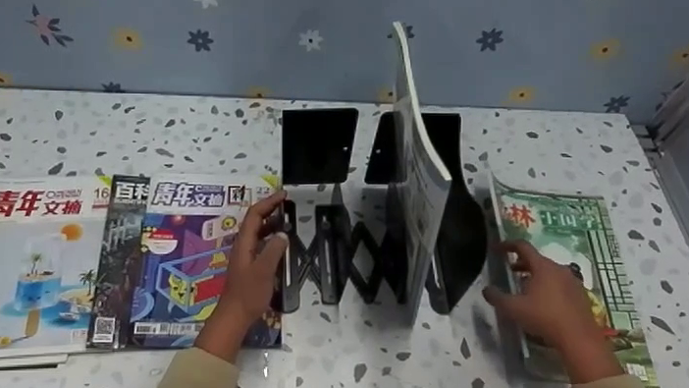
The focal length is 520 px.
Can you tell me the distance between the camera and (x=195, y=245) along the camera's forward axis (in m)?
0.668

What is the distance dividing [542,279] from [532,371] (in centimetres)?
11.5

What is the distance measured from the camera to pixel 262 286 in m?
0.515

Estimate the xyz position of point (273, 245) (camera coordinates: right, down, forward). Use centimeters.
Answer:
(-7.2, 5.1, 51.2)

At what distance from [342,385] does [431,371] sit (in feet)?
0.360

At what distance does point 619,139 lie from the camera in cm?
91.0

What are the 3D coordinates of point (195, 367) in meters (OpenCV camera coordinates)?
(-0.139, 0.163, 0.464)

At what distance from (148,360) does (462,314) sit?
1.295 feet

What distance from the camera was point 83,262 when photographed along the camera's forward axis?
2.059ft

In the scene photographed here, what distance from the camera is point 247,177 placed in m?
0.752

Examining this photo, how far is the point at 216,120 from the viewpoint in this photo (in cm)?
81.2

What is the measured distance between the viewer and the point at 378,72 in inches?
32.88

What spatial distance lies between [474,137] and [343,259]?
1.057 feet

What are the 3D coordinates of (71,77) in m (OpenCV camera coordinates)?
(-0.435, -0.188, 0.792)

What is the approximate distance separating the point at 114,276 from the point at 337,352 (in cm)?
29.6

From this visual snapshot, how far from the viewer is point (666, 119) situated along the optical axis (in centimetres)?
94.9

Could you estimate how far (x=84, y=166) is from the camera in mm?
724

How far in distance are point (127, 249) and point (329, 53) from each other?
1.355ft
